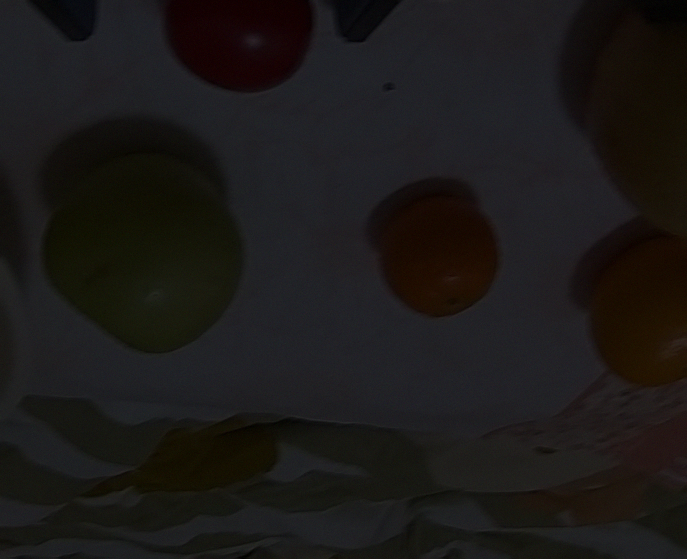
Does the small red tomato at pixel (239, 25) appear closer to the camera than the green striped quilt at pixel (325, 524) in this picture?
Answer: yes
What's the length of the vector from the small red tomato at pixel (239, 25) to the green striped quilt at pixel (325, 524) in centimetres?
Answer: 79 cm
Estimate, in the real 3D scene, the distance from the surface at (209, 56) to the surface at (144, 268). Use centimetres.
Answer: 6 cm
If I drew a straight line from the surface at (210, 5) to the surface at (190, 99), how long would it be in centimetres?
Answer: 6 cm
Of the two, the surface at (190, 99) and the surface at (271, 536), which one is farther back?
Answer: the surface at (271, 536)
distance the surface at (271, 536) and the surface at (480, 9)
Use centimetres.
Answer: 84 cm
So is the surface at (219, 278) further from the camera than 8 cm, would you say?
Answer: yes
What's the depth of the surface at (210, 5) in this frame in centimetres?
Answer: 12 cm
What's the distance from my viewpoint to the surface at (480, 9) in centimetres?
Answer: 17 cm
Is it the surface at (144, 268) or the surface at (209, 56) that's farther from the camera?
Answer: the surface at (144, 268)
